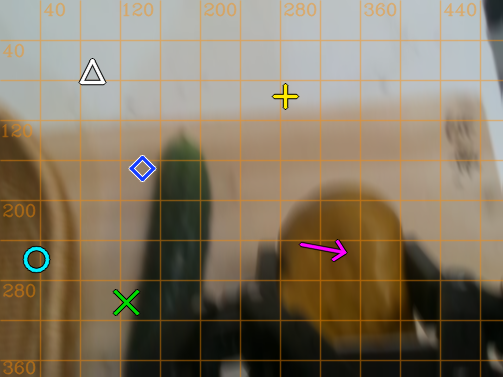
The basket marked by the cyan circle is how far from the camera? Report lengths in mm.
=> 319 millimeters
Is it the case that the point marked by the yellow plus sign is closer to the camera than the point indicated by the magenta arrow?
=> nope
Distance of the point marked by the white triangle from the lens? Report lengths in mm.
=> 367 millimeters
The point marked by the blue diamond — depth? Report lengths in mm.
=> 339 millimeters
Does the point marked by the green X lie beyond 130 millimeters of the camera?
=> yep
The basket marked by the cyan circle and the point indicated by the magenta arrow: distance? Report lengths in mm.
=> 234 millimeters
